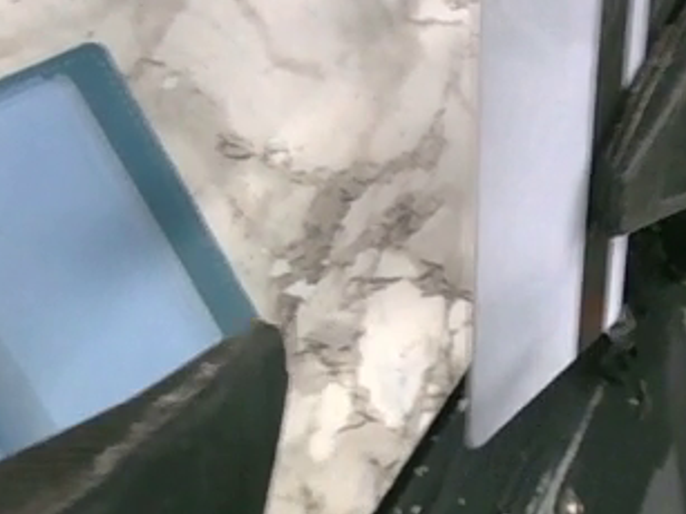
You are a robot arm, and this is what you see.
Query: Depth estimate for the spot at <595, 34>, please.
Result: 156 mm.
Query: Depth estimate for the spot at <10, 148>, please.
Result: 257 mm.
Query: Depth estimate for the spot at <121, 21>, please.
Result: 300 mm.
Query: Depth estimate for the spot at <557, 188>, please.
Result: 160 mm.
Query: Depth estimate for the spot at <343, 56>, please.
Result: 365 mm.
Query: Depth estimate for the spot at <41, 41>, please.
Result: 280 mm.
